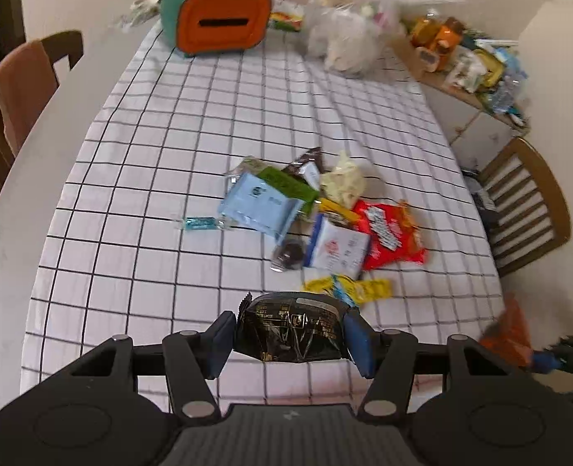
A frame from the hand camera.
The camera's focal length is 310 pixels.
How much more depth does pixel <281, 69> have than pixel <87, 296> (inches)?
11.7
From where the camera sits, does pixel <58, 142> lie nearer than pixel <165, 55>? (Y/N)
Y
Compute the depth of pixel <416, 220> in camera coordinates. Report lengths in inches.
18.0
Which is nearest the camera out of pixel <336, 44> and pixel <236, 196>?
pixel <236, 196>
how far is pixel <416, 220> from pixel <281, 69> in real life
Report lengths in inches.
15.4
